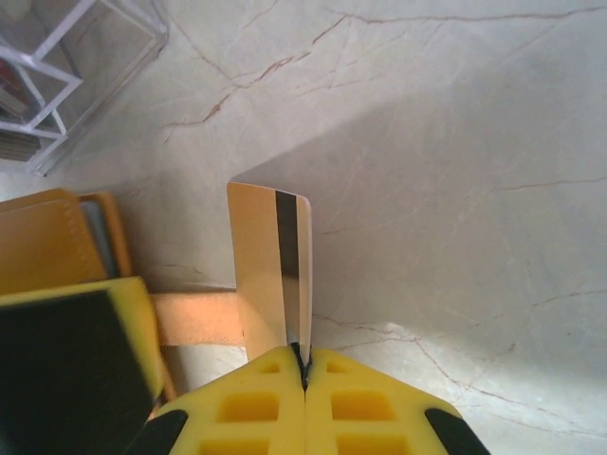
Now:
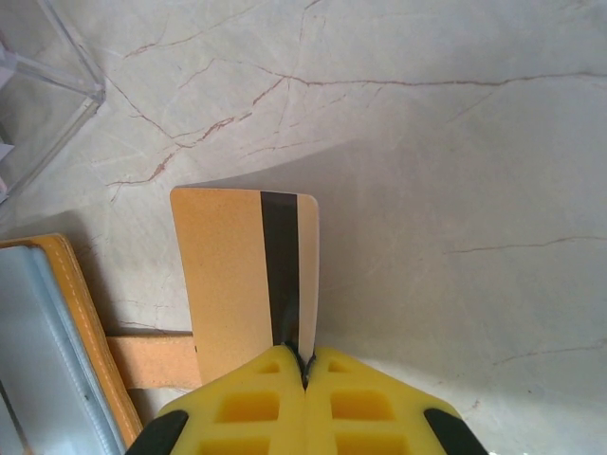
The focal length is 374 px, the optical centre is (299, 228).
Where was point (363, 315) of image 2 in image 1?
[405, 254]
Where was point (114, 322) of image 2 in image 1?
[156, 266]
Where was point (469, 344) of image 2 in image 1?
[509, 284]
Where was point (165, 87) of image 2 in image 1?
[228, 29]
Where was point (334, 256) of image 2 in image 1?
[380, 194]
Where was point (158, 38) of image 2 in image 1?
out of view
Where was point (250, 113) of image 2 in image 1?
[309, 52]
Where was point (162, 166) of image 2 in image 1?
[218, 107]
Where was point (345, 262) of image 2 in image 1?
[391, 200]
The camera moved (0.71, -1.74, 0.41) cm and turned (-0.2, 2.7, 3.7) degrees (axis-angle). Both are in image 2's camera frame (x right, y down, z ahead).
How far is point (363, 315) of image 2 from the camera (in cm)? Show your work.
Same point in image 1: (405, 254)
Lens distortion: small
Without the rotation = (405, 254) rotated by (0.2, -2.7, -3.7) degrees = (388, 246)
Parallax in y = 246 − 315 = -69 px
Pixels from centre = 246 − 228 = 18 px
Depth = (focal length × move down − pixels from centre × move ahead) / parallax = (374 × (-1.74) − 18 × 0.41) / (-69) = (-650.76 − 7.38) / (-69) = -658.14 / (-69) = 9.5 cm
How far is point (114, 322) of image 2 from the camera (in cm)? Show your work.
Same point in image 1: (156, 266)
Lens distortion: small
Without the rotation = (156, 266) rotated by (0.2, -2.7, -3.7) degrees = (138, 275)
Parallax in y = 275 − 322 = -47 px
Pixels from centre = 275 − 228 = 47 px
Depth = (focal length × move down − pixels from centre × move ahead) / parallax = (374 × (-1.74) − 47 × 0.41) / (-47) = (-650.76 − 19.27) / (-47) = -670.03 / (-47) = 14.3 cm
